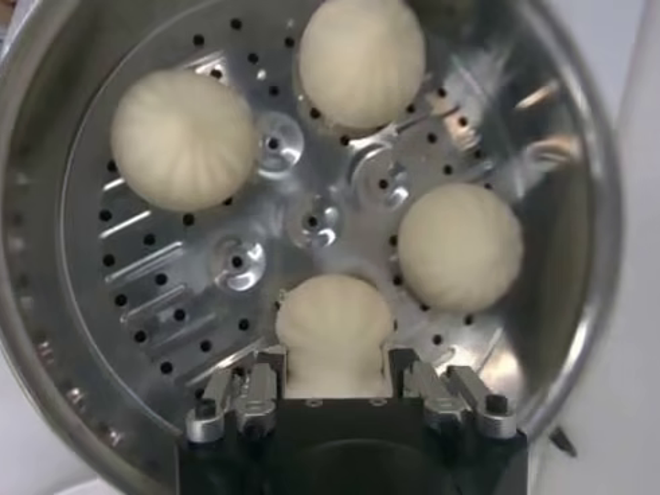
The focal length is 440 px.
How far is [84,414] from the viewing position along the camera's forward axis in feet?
0.608

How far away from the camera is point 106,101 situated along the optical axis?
0.801 feet

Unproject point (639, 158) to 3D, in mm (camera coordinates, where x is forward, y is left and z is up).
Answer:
(479, -328, 95)

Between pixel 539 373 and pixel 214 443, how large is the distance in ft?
0.558

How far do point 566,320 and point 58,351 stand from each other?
0.814ft

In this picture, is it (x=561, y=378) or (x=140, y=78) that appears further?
(x=140, y=78)

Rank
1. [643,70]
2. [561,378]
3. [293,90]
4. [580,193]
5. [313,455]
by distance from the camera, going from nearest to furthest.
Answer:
[313,455]
[561,378]
[580,193]
[293,90]
[643,70]

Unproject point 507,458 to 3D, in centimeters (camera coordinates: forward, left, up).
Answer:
(13.6, -5.4, -6.5)

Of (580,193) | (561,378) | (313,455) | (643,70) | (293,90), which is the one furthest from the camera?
(643,70)

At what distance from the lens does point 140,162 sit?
0.715 feet

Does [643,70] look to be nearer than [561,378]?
No

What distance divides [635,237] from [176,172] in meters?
0.480

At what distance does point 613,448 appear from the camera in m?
0.464

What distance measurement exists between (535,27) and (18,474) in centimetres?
49.4

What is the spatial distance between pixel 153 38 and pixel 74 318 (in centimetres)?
16.0

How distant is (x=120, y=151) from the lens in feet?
0.730

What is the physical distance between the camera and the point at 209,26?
0.257 m

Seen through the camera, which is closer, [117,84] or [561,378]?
[561,378]

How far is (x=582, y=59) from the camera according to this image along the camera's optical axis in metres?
0.227

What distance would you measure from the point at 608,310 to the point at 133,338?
248mm

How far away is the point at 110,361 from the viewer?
238mm

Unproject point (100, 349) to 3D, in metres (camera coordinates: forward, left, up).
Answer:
(0.236, 0.126, -0.056)

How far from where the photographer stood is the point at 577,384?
0.699 ft
